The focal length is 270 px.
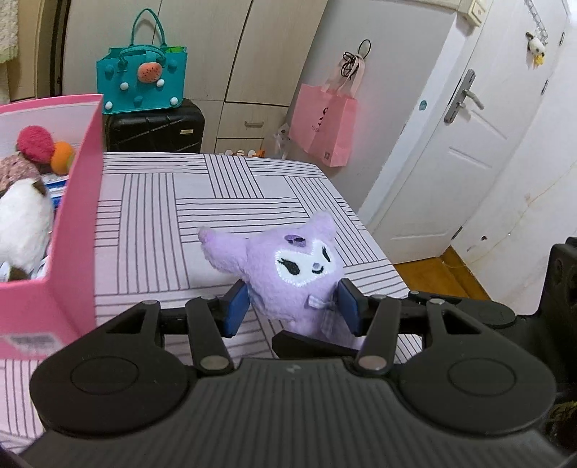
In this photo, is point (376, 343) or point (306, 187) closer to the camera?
point (376, 343)

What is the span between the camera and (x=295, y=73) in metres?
1.134

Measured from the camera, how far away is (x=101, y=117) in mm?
261

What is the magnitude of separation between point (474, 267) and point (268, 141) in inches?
57.43

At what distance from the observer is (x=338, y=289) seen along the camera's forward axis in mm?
153

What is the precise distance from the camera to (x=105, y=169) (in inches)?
12.45

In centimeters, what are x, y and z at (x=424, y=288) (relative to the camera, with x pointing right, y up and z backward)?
(74.8, -37.0, -134.1)

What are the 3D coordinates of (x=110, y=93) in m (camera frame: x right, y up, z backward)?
(-0.565, 0.404, -0.630)

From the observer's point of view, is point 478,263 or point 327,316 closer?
point 327,316

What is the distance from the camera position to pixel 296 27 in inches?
37.57

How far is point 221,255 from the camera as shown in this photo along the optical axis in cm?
15.7

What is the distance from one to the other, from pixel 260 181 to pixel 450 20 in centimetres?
74.9

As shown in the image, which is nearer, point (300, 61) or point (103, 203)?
point (103, 203)

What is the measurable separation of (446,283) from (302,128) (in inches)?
49.24

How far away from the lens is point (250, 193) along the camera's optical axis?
0.384 metres

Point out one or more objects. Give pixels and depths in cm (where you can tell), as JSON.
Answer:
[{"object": "black suitcase", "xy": [154, 123], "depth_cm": 76.0}, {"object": "pink paper bag", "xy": [324, 126], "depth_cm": 95.3}, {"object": "red pompom", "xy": [34, 144]}, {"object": "purple plush toy", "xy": [299, 277], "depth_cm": 15.3}, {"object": "teal felt bag", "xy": [142, 80], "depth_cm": 64.0}, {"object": "open pink box", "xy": [82, 216], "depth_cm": 17.9}]

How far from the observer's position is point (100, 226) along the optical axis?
0.810 feet

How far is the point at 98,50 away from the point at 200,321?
1.054 meters
